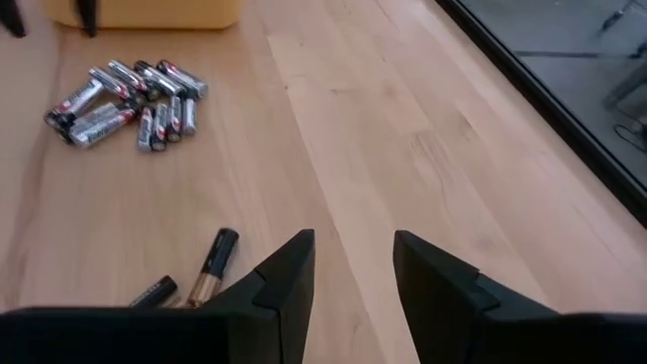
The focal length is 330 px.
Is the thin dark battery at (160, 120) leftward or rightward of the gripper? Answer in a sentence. To bring the tool in line with the thin dark battery at (160, 120), nudge it left.
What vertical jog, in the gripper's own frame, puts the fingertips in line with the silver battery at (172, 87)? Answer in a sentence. In the gripper's own frame, the vertical correction needed to align with the silver battery at (172, 87) is 0.036 metres up.
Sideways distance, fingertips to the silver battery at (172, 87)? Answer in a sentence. Relative to the jaws, the side-to-side position of the silver battery at (172, 87) is 0.139 metres left.
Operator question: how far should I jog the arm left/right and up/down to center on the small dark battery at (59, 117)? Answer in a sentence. The planar move that aligns the end effector with the small dark battery at (59, 117) is 0.202 metres left and 0.019 metres up.
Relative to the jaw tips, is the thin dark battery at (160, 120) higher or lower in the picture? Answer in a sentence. The thin dark battery at (160, 120) is higher in the picture.
